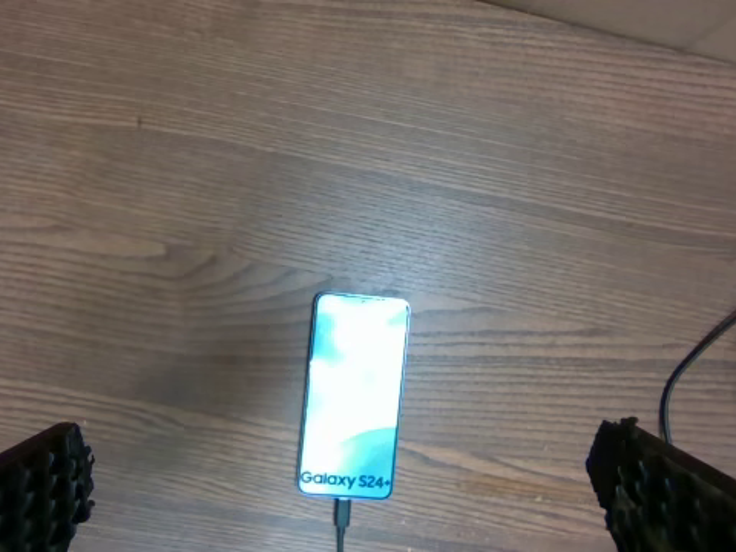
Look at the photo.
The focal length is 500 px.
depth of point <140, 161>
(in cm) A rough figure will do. 38 cm
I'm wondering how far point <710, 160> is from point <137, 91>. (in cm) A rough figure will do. 49 cm
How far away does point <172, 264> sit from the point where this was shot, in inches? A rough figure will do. 15 in
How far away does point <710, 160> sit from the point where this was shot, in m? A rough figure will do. 0.46 m
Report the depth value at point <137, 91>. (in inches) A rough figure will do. 15 in
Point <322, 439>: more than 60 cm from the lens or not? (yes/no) No
